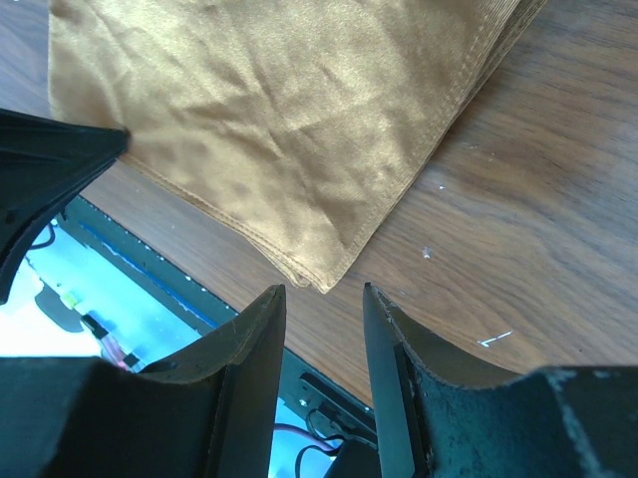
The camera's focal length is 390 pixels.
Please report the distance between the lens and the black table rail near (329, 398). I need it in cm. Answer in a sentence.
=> In camera coordinates, the black table rail near (329, 398) has a depth of 37.1 cm.
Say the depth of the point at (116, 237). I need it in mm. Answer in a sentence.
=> The distance between the lens and the point at (116, 237) is 485 mm.
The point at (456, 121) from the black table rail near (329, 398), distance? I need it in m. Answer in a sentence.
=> The vector from the point at (456, 121) to the black table rail near (329, 398) has a length of 0.294 m.
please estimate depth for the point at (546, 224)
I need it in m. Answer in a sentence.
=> The point at (546, 224) lies at roughly 0.160 m from the camera.
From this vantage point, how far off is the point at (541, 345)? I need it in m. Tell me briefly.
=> The depth of the point at (541, 345) is 0.198 m.
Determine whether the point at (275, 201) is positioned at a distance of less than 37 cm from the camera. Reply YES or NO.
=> YES
